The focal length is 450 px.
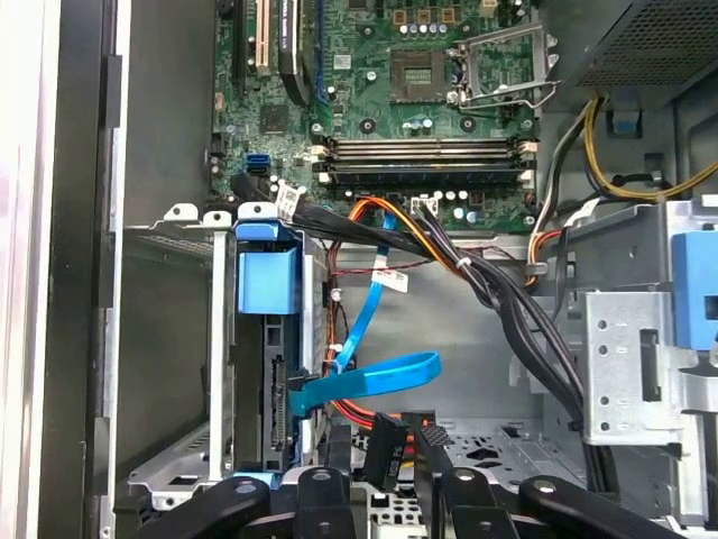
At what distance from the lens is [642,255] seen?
0.196m

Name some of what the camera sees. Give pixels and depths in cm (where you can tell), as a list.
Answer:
- blue data cable (369, 376)
- motherboard (426, 101): 33.3 cm
- disk (273, 393): 19.2 cm
- blue carrier (267, 281): 19.0 cm

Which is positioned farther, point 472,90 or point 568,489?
point 472,90

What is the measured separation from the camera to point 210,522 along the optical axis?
0.305 ft

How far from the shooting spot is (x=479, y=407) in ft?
1.100

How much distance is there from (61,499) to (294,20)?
27.5 cm

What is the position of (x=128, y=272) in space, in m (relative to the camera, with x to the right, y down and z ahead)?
(-0.118, -0.001, 0.230)

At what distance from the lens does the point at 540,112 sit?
337 mm

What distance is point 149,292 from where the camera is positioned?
0.253 metres

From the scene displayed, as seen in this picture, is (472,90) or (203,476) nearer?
(203,476)

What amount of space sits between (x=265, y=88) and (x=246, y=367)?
0.780 feet

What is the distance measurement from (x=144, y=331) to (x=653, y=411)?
246 millimetres

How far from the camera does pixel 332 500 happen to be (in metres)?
0.103

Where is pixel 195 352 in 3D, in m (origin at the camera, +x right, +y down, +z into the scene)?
(-0.115, 0.055, 0.318)

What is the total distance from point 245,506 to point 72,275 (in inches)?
5.10

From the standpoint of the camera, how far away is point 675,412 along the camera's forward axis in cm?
17.4

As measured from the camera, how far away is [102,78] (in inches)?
7.30

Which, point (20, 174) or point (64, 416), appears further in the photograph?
point (20, 174)
